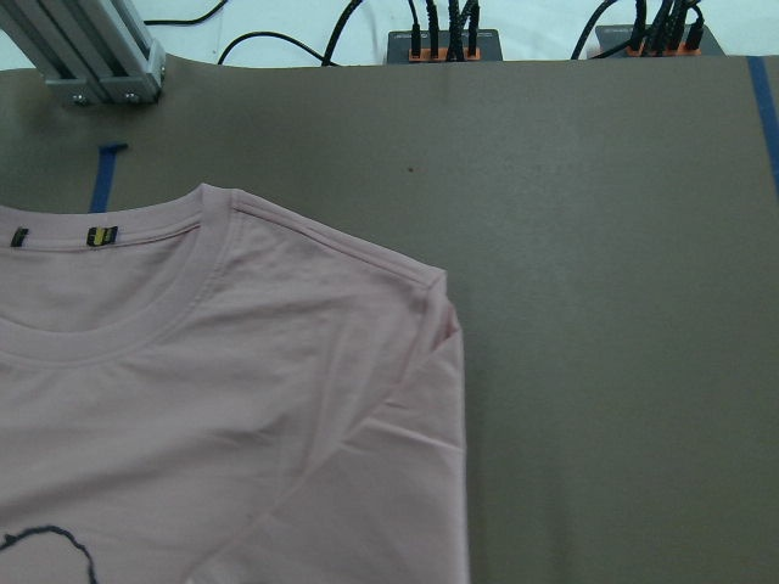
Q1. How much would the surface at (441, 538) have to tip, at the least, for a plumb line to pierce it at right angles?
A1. 1°

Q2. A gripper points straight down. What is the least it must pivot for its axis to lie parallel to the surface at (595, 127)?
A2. 90°

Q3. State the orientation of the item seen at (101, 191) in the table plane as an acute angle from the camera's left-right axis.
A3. 89°

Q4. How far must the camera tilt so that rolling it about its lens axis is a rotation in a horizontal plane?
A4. 20°

